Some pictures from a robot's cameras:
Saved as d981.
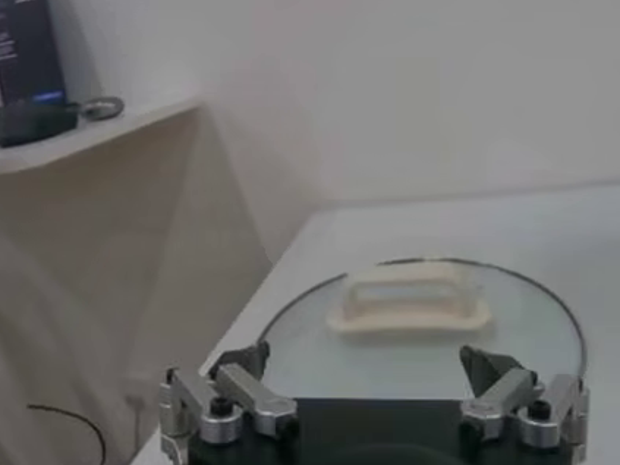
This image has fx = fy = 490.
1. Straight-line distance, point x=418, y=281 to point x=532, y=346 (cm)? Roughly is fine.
10
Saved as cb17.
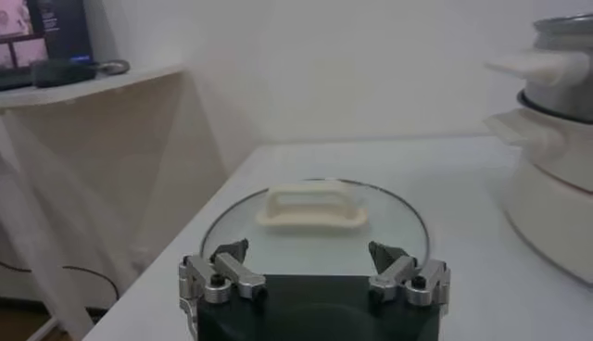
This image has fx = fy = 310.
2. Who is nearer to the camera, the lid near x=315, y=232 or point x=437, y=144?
lid near x=315, y=232
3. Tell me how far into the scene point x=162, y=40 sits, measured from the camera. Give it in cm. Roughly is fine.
68
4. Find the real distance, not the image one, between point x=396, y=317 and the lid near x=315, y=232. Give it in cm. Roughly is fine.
25
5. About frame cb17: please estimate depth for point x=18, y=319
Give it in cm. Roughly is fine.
124
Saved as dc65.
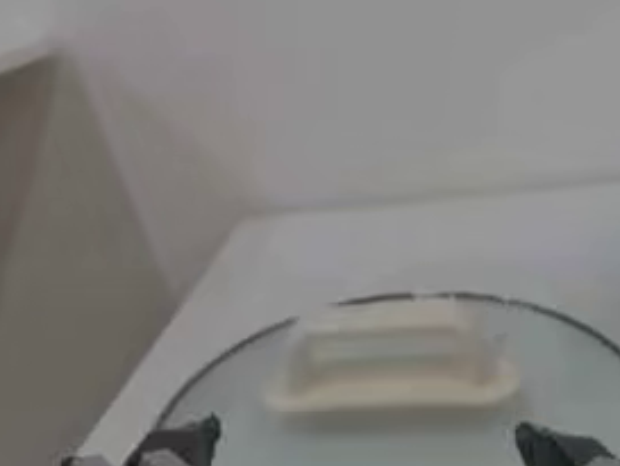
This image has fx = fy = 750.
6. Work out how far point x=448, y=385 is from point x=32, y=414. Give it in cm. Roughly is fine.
68
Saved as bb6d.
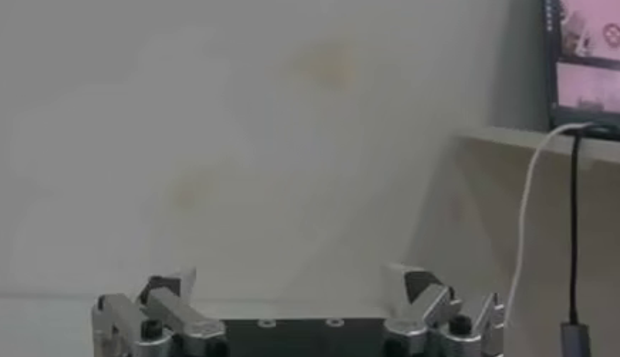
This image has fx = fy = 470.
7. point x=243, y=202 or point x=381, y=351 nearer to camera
point x=381, y=351
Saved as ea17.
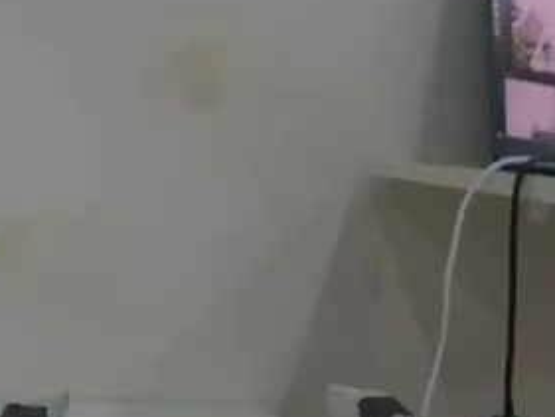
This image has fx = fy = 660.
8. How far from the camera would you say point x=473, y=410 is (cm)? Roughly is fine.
79
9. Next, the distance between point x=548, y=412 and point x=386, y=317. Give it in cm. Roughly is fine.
28
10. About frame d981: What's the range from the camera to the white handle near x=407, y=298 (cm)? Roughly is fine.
40
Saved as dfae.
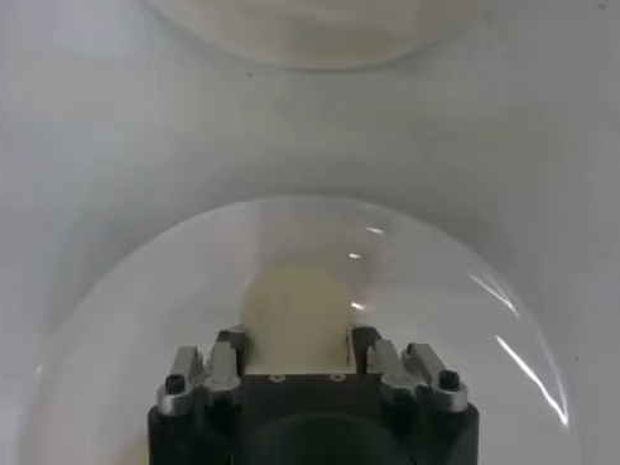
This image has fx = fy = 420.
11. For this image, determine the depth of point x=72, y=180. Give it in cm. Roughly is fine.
23
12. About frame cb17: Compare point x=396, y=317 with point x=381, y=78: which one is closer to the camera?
point x=396, y=317
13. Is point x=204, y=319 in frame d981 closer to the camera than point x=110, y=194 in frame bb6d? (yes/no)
No.
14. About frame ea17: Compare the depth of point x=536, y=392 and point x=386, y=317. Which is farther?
point x=536, y=392
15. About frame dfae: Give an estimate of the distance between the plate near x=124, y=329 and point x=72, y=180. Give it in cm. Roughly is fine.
9
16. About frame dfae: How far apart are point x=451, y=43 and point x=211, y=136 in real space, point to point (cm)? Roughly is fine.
15
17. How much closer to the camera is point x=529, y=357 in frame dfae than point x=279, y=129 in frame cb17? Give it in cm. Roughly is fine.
46
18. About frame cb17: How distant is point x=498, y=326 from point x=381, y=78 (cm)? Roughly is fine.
49
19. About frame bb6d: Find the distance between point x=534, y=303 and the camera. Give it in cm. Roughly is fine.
76
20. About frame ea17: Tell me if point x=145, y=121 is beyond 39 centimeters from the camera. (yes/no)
Yes.
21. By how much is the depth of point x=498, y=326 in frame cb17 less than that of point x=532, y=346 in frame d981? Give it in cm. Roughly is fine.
13
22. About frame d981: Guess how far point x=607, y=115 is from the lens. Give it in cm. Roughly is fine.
61
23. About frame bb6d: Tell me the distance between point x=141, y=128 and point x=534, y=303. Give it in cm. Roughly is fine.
64
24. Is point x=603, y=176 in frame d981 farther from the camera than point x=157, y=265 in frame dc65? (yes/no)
No.
